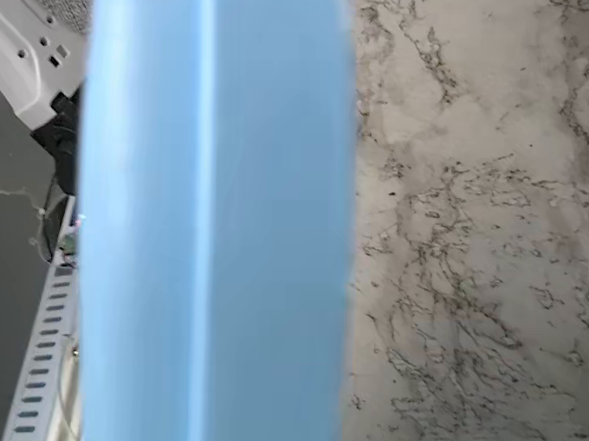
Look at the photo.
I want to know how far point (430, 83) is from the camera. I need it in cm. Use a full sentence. Point (430, 83) is at a depth of 54.2 centimetres.
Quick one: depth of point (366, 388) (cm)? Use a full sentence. Point (366, 388) is at a depth of 39.3 centimetres.
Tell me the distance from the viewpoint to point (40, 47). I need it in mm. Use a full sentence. The range from the camera to point (40, 47) is 372 millimetres.
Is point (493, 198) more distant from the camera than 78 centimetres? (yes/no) no
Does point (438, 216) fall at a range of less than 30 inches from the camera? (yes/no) yes
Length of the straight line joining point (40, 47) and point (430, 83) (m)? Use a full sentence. Taking depth into account, point (40, 47) and point (430, 83) are 0.335 metres apart.
